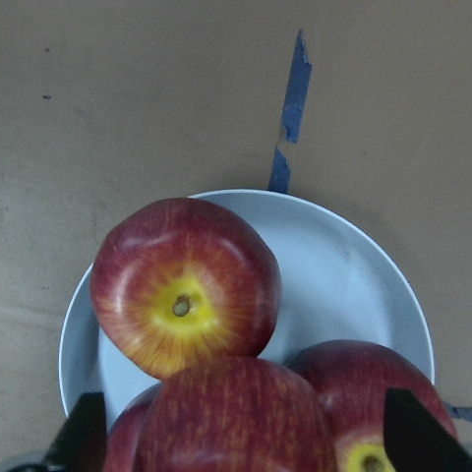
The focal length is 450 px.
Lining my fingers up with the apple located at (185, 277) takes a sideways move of 2.1 centimeters to the left.
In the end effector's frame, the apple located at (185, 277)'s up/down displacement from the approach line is 4.2 centimeters up.
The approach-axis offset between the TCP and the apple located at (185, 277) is 1.4 centimeters.
